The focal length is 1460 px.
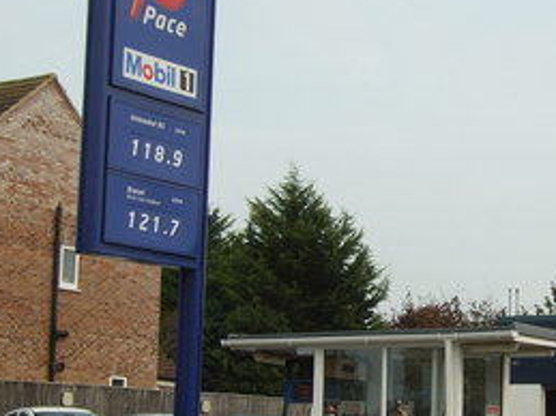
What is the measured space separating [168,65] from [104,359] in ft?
80.1

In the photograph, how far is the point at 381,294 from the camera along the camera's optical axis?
57.8 m

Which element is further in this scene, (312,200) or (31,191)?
(312,200)

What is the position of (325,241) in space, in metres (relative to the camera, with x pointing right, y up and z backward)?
(1.86, -1.31, -57.31)

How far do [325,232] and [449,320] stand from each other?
55.3 ft

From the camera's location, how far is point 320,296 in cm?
5712

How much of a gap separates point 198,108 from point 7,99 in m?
22.8

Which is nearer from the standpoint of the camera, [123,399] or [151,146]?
[151,146]

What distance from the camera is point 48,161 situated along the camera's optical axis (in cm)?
3674

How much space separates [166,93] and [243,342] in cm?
539

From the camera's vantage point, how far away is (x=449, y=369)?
16911mm

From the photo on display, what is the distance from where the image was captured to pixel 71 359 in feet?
121

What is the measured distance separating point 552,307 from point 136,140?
218ft

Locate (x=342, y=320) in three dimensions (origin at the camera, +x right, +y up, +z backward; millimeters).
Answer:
(2511, -4396, -56663)

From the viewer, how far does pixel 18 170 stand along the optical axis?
35.9 meters

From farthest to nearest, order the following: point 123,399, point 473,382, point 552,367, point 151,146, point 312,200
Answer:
point 312,200 > point 552,367 > point 123,399 > point 473,382 > point 151,146

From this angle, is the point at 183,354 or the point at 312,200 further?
the point at 312,200

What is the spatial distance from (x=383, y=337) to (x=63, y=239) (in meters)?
20.6

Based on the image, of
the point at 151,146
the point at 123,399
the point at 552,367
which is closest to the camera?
the point at 151,146

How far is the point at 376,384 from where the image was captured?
1764cm

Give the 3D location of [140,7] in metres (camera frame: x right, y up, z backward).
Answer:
(-1.28, 1.88, -13.83)

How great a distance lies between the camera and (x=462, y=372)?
17.1 metres

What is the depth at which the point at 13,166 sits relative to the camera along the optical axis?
3578 cm
